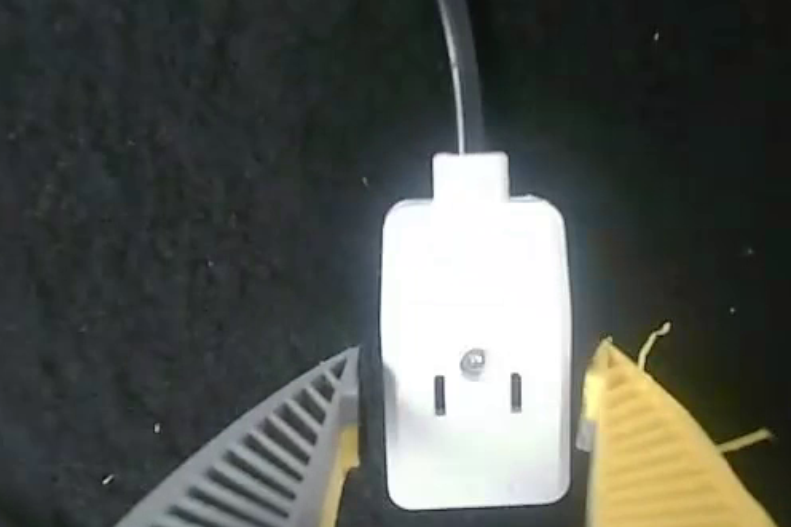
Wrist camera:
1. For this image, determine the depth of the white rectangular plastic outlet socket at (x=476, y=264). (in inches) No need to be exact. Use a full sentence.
The depth of the white rectangular plastic outlet socket at (x=476, y=264) is 4 in.
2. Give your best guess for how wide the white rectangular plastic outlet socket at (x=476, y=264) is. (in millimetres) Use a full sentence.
To grasp the white rectangular plastic outlet socket at (x=476, y=264), the gripper must open about 30 mm.
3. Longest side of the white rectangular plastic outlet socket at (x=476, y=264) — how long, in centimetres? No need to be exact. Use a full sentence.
The object referred to as the white rectangular plastic outlet socket at (x=476, y=264) is roughly 6 cm long.
